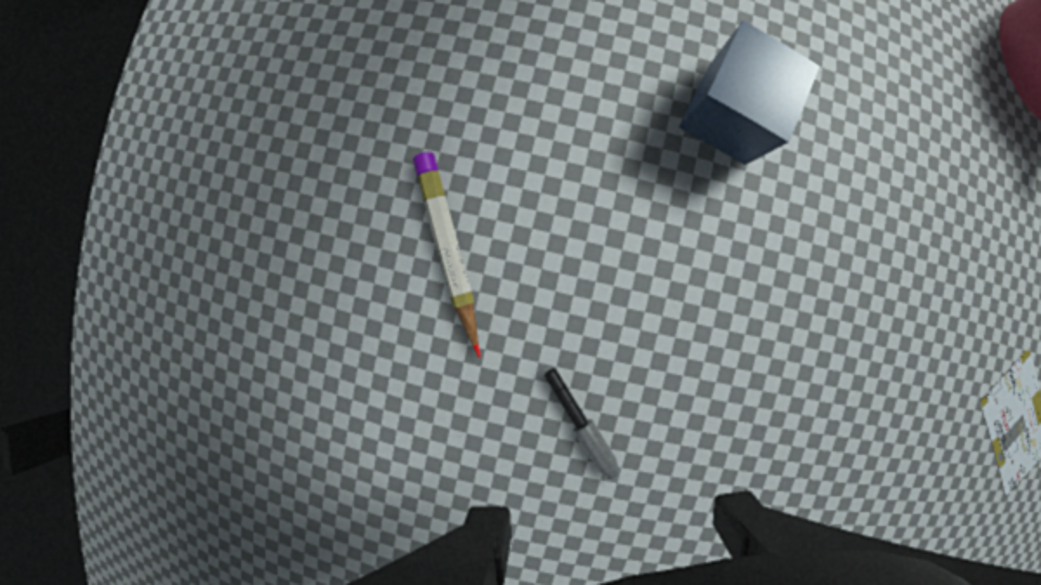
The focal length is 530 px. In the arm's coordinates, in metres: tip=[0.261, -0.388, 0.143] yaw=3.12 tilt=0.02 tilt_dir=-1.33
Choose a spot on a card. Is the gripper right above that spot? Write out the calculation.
Card: at (1017, 422)
Going straight down, the gripper lands at: (583, 375)
Error right in the image: about 0.280 m
Error up in the image: about -0.062 m
Image right, in the arm's axes = (cos(yaw), sin(yaw)) = (cos(3.12), sin(3.12)) = (-1.000, 0.022)
Image up, in the arm's axes = (-sin(yaw), cos(yaw)) = (-0.022, -1.000)
Move = error right * image right + error up * image up = 0.280 * (-1.000, 0.022) + (-0.062) * (-0.022, -1.000) = (-0.279, 0.068) m
Target = tip + move = (0.261, -0.388) + (-0.279, 0.068) = (-0.018, -0.320) m
Distance to move = sqrt((-0.279)^2 + 0.068^2) = 0.287 m
Lined up (within 0.02 m)? 0.287 >= 0.02, so no
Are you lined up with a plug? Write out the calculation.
Plug: at (583, 427)
Going straight down, the gripper lands at: (583, 375)
Error right in the image: about -0.002 m
Error up in the image: about -0.023 m
Image right, in the arm's axes = (cos(yaw), sin(yaw)) = (cos(3.12), sin(3.12)) = (-1.000, 0.022)
Image up, in the arm's axes = (-sin(yaw), cos(yaw)) = (-0.022, -1.000)
Move = error right * image right + error up * image up = -0.002 * (-1.000, 0.022) + (-0.023) * (-0.022, -1.000) = (0.003, 0.023) m
Target = tip + move = (0.261, -0.388) + (0.003, 0.023) = (0.264, -0.365) m
Distance to move = sqrt(0.003^2 + 0.023^2) = 0.023 m
Lined up (within 0.02 m)? 0.023 >= 0.02, so no
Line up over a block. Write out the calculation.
Block: at (750, 96)
Going straight down, the gripper lands at: (583, 375)
Error right in the image: about 0.067 m
Error up in the image: about 0.112 m
Image right, in the arm's axes = (cos(yaw), sin(yaw)) = (cos(3.12), sin(3.12)) = (-1.000, 0.022)
Image up, in the arm's axes = (-sin(yaw), cos(yaw)) = (-0.022, -1.000)
Move = error right * image right + error up * image up = 0.067 * (-1.000, 0.022) + 0.112 * (-0.022, -1.000) = (-0.069, -0.111) m
Target = tip + move = (0.261, -0.388) + (-0.069, -0.111) = (0.192, -0.499) m
Distance to move = sqrt((-0.069)^2 + (-0.111)^2) = 0.131 m
Already lined up (within 0.02 m)? 0.131 >= 0.02, so no
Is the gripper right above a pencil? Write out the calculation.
Pencil: at (446, 243)
Going straight down, the gripper lands at: (583, 375)
Error right in the image: about -0.059 m
Error up in the image: about 0.062 m
Image right, in the arm's axes = (cos(yaw), sin(yaw)) = (cos(3.12), sin(3.12)) = (-1.000, 0.022)
Image up, in the arm's axes = (-sin(yaw), cos(yaw)) = (-0.022, -1.000)
Move = error right * image right + error up * image up = -0.059 * (-1.000, 0.022) + 0.062 * (-0.022, -1.000) = (0.058, -0.063) m
Target = tip + move = (0.261, -0.388) + (0.058, -0.063) = (0.319, -0.451) m
Distance to move = sqrt(0.058^2 + (-0.063)^2) = 0.086 m
Lined up (within 0.02 m)? 0.086 >= 0.02, so no
